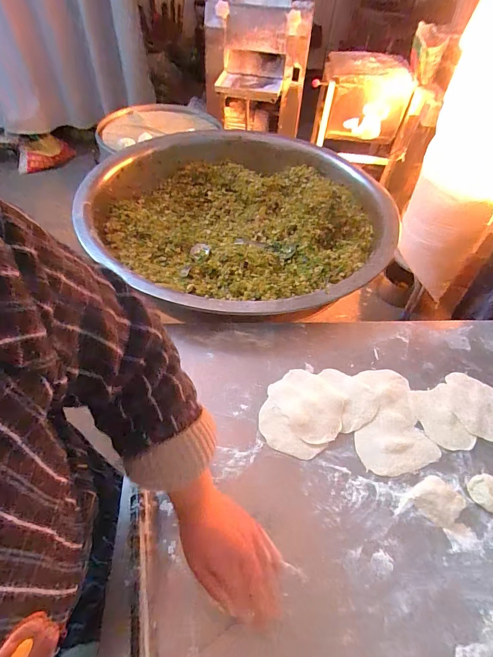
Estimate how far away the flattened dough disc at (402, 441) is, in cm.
51.8
